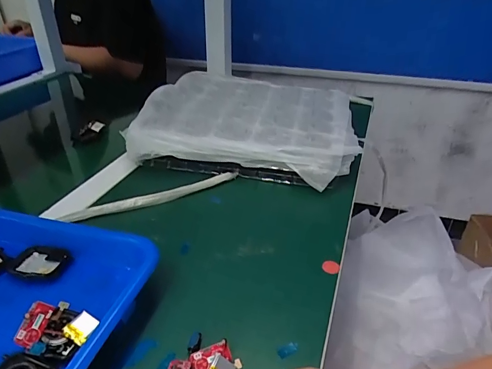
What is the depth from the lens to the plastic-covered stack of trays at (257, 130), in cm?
55.1
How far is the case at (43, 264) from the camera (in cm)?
32.9
